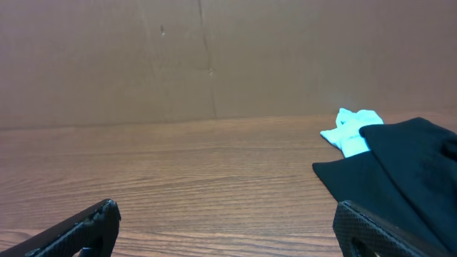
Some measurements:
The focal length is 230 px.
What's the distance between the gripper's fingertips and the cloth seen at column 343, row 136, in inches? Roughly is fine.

17 inches

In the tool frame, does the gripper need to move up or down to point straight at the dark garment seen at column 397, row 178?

down

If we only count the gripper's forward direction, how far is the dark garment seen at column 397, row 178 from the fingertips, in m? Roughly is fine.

0.20 meters

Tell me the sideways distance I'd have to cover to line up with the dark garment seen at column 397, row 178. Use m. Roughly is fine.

right 0.25 meters

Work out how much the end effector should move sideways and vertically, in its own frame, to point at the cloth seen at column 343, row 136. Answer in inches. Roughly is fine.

right 9 inches, down 5 inches

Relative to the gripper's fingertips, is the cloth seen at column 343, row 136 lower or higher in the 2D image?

higher

